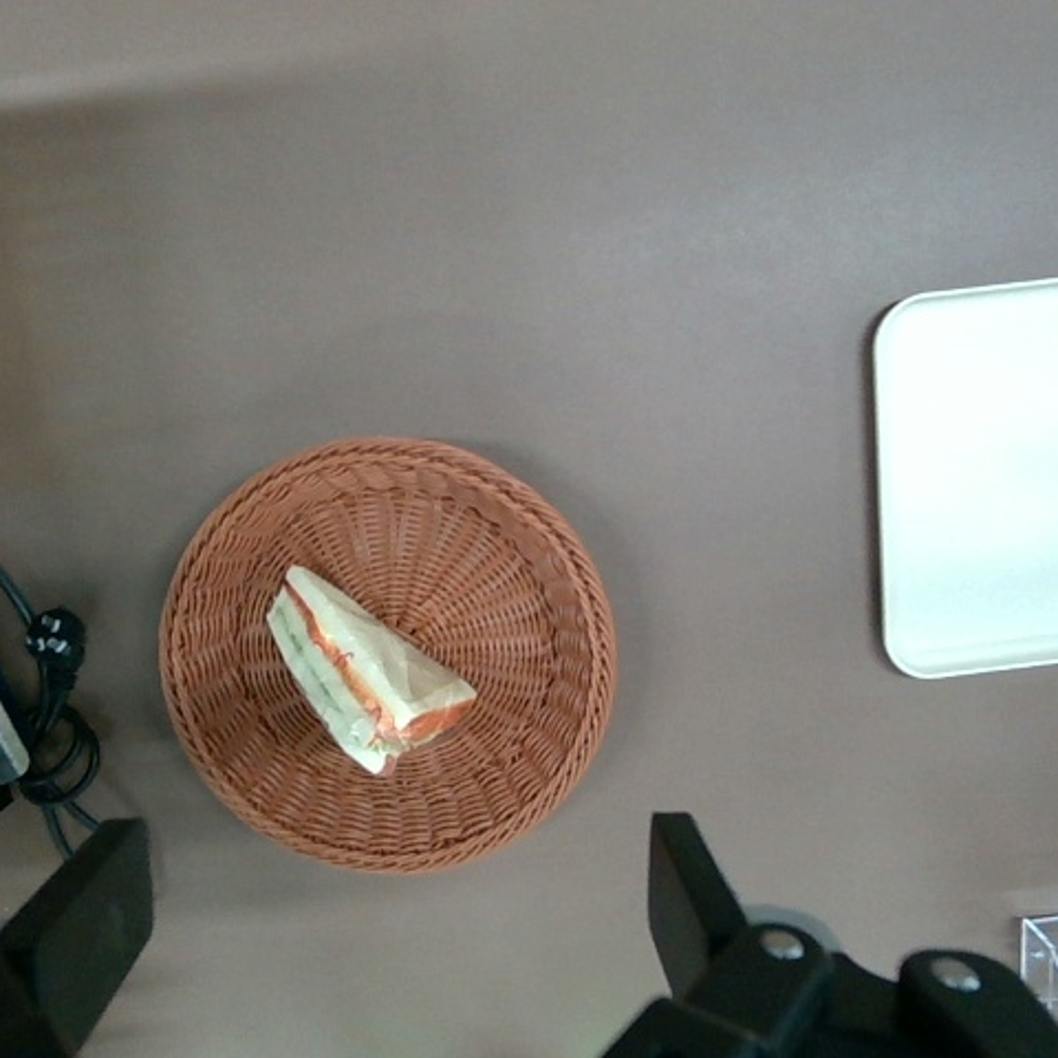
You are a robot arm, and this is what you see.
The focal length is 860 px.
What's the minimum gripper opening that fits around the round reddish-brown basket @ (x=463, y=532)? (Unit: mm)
290

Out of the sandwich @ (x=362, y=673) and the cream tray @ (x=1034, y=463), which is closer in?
sandwich

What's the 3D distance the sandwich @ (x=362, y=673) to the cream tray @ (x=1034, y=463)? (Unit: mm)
472

